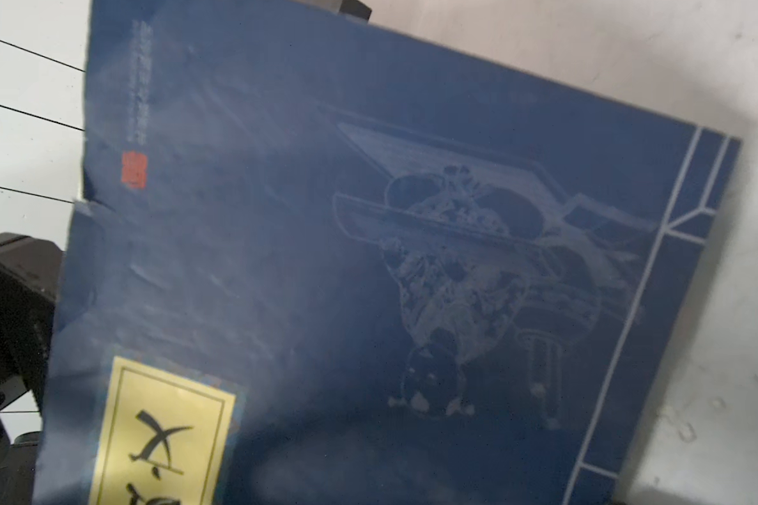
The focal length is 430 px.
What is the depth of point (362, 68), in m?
0.083
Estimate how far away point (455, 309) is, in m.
0.090
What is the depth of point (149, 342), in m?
0.092
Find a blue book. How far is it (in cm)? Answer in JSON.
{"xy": [388, 240], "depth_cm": 8.8}
